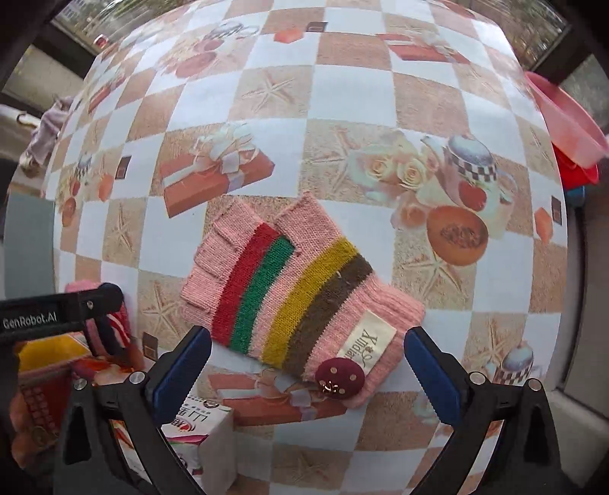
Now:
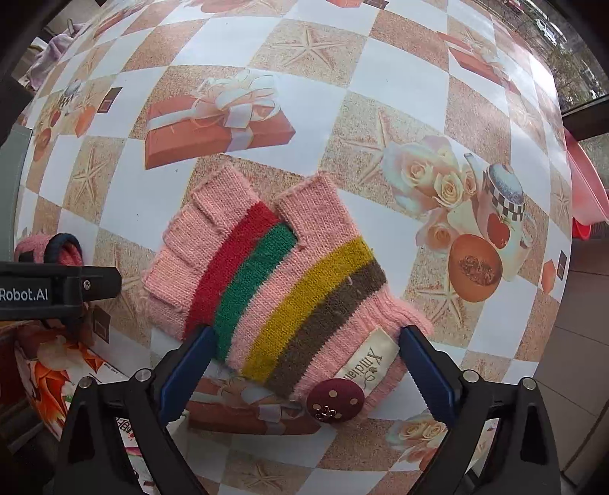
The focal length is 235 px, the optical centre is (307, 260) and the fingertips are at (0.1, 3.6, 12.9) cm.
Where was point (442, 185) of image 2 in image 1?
[404, 172]
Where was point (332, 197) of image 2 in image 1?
[317, 210]
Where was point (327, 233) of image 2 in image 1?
[316, 239]
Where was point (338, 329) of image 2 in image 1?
[334, 315]
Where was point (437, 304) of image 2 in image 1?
[428, 274]
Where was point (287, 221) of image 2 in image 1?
[285, 235]
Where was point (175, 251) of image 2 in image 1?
[203, 267]
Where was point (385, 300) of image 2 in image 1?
[372, 287]
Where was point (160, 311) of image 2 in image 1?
[193, 314]
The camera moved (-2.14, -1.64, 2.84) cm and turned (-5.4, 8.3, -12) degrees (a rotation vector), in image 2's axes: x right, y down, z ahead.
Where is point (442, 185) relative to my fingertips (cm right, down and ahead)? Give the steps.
Match in image 1: (404, 172)
Lens distortion: too large to triangulate
Depth by eye ≈ 11.7 cm
Right of the camera ≈ 8.0 cm
Down from the camera ≈ -4.4 cm
Offset = (right, down, depth) − fingertips = (8.0, -4.4, 11.7) − (0.1, 3.6, 12.9) = (7.9, -8.0, -1.2) cm
Would the fingertips close on that exact spot? no
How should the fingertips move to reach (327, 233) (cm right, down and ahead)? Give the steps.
Match in image 1: (316, 239)
Lens distortion: small
Corrected for the turn = (316, 239) rotated by (5.4, -8.3, 12) degrees = (289, 215)
Parallax in x = 289 − 327 = -38 px
Pixels from centre = 289 − 307 = -18 px
Depth = (focal length × move right − pixels from centre × move ahead) ÷ parallax = (235 × (-2.14) − (-18) × 2.84) ÷ (-38) = (-502.9 − (-51.12)) ÷ (-38) = -451.78 ÷ (-38) = 11.9 cm
Right of the camera = (x − centre x) × depth ÷ focal length = (327 − 307) × 11.9 ÷ 235 = 1.0 cm
Down from the camera = (y − centre y) × depth ÷ focal length = (233 − 260) × 11.9 ÷ 235 = -1.4 cm
Offset = (right, down, depth) − fingertips = (1.0, -1.4, 11.9) − (0.1, 3.6, 12.9) = (0.9, -5.0, -1.0) cm
Would the fingertips close on that exact spot? no
